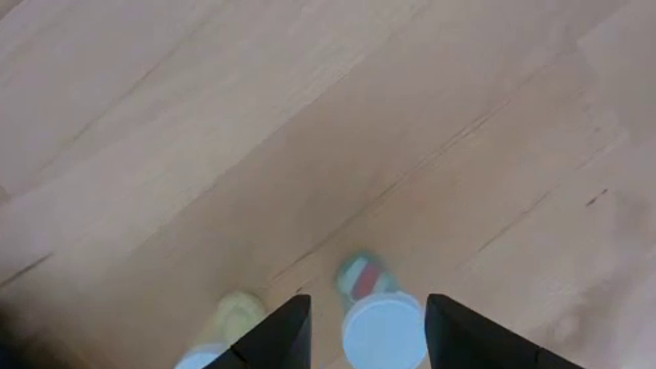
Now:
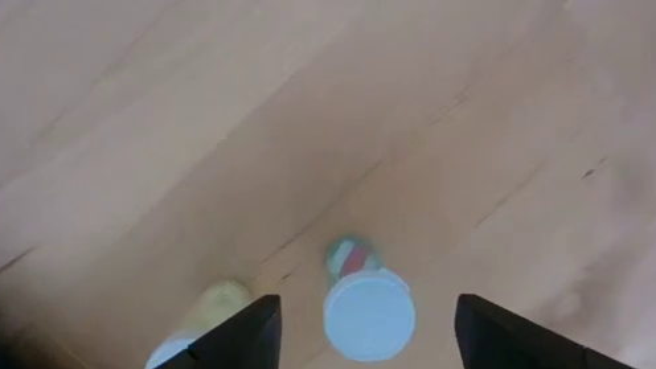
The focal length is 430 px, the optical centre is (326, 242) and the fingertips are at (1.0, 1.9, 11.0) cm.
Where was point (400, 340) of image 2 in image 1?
[412, 361]
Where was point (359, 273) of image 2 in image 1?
[375, 293]
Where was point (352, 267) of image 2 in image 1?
[365, 284]
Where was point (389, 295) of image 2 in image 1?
[404, 317]
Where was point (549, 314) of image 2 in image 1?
[548, 334]
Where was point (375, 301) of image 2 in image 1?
[390, 322]
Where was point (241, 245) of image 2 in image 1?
[257, 258]
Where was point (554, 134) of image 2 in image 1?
[561, 164]
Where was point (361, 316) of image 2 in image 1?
[379, 337]
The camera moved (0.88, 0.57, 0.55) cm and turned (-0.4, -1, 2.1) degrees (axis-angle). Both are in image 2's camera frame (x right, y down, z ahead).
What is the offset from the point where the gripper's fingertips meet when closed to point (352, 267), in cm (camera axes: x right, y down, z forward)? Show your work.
Same point in image 1: (365, 284)
Lens distortion: small
Corrected for the turn = (365, 284) rotated by (0.4, 1, -2.1) degrees = (374, 279)
Shift in x = 374 - 352 = 22 px
Pixels from centre = 374 - 326 = 48 px
Depth = (focal length × move right - pixels from centre × move ahead) / shift = (430 × 0.88 - 48 × 0.55) / 22 = (378.4 - 26.4) / 22 = 352 / 22 = 16.0 cm
Right of the camera = (x - centre x) × depth / focal length = (352 - 326) × 16.0 / 430 = 1.0 cm
Down from the camera = (y - centre y) × depth / focal length = (267 - 242) × 16.0 / 430 = 0.9 cm
From the fingertips = (right, down, depth) - fingertips = (1.0, 0.9, 16.0) - (1.0, 1.9, 11.0) = (0.0, -1.0, 5.0) cm
Would closing now pinch that exact spot? no
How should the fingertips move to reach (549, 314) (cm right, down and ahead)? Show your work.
Same point in image 1: (548, 334)
Lens distortion: small, but there's too little parallax to triangulate reliably
Depth ≈ 19.1 cm
Right of the camera = (x - centre x) × depth / focal length = (549 - 326) × 19.1 / 430 = 9.9 cm
Down from the camera = (y - centre y) × depth / focal length = (314 - 242) × 19.1 / 430 = 3.2 cm
From the fingertips = (right, down, depth) - fingertips = (9.9, 3.2, 19.1) - (1.0, 1.9, 11.0) = (8.9, 1.3, 8.1) cm
Would closing now pinch that exact spot? no
